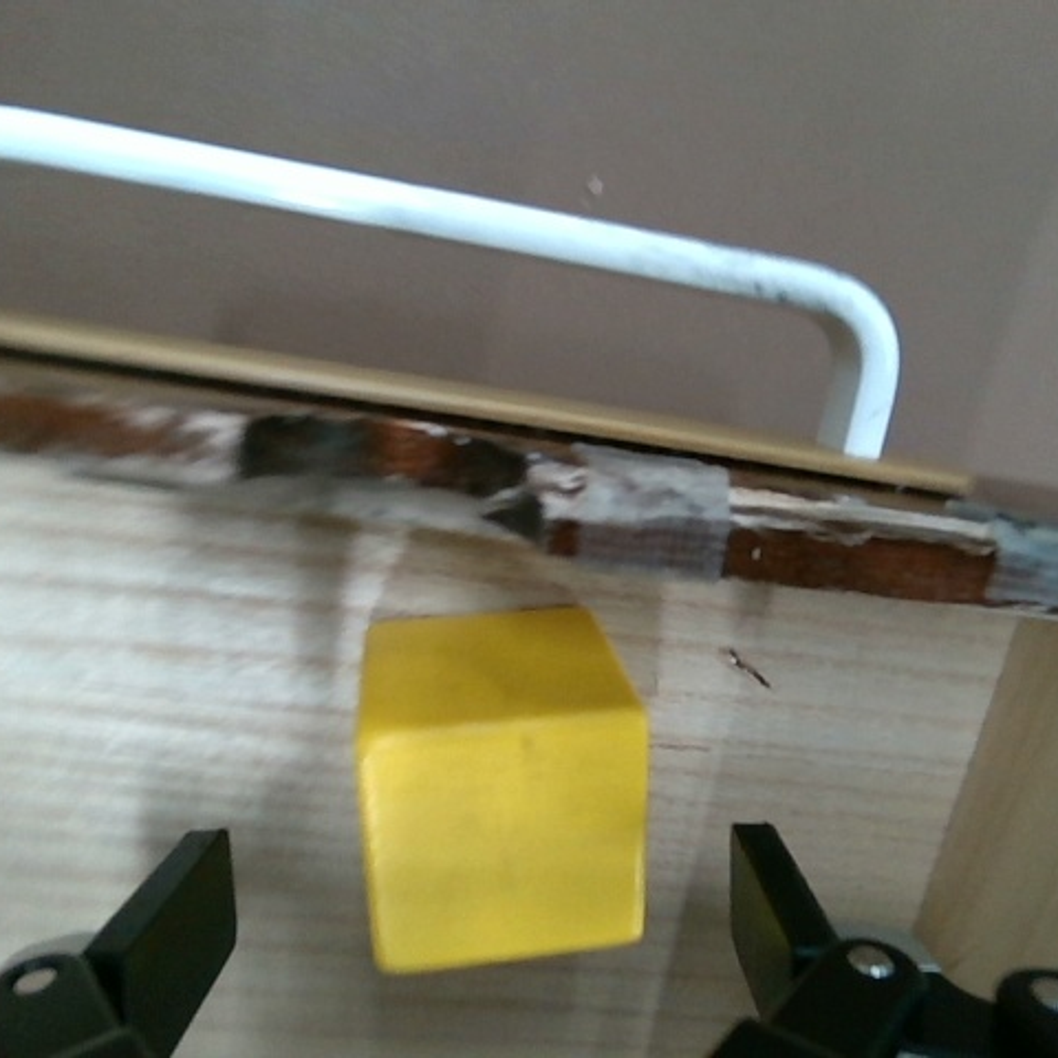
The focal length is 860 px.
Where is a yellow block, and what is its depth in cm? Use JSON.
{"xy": [503, 783], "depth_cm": 13.2}
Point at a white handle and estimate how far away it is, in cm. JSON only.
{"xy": [382, 210], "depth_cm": 13.0}
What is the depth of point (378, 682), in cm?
14.7
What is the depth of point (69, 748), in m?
0.178
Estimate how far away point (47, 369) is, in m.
0.112
